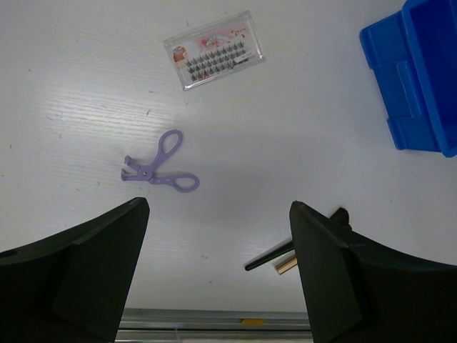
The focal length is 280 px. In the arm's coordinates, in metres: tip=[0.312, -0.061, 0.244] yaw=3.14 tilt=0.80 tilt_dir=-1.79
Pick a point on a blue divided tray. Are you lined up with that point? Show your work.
Blue divided tray: at (410, 48)
Spot straight below the gripper: (187, 168)
Offset right in the image ≈ 0.252 m
Offset up in the image ≈ 0.145 m
Image right, in the arm's axes = (cos(yaw), sin(yaw)) = (cos(3.14), sin(3.14)) = (-1.000, 0.002)
Image up, in the arm's axes = (-sin(yaw), cos(yaw)) = (-0.002, -1.000)
Move = offset right × image right + offset up × image up = 0.252 × (-1.000, 0.002) + 0.145 × (-0.002, -1.000) = (-0.252, -0.144) m
Goal = tip + move = (0.312, -0.061) + (-0.252, -0.144) = (0.060, -0.205) m
Length of the move = √((-0.252)² + (-0.144)²) = 0.290 m
Lined up (within 0.02 m)? 0.290 ≥ 0.02, so no
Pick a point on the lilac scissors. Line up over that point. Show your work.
Lilac scissors: at (145, 171)
Spot straight below the gripper: (187, 168)
Offset right in the image ≈ -0.055 m
Offset up in the image ≈ -0.003 m
Image right, in the arm's axes = (cos(yaw), sin(yaw)) = (cos(3.14), sin(3.14)) = (-1.000, 0.002)
Image up, in the arm's axes = (-sin(yaw), cos(yaw)) = (-0.002, -1.000)
Move = offset right × image right + offset up × image up = -0.055 × (-1.000, 0.002) + (-0.003) × (-0.002, -1.000) = (0.055, 0.003) m
Goal = tip + move = (0.312, -0.061) + (0.055, 0.003) = (0.367, -0.058) m
Length of the move = √(0.055² + 0.003²) = 0.055 m
Lined up to begin with (within 0.02 m)? 0.055 ≥ 0.02, so no
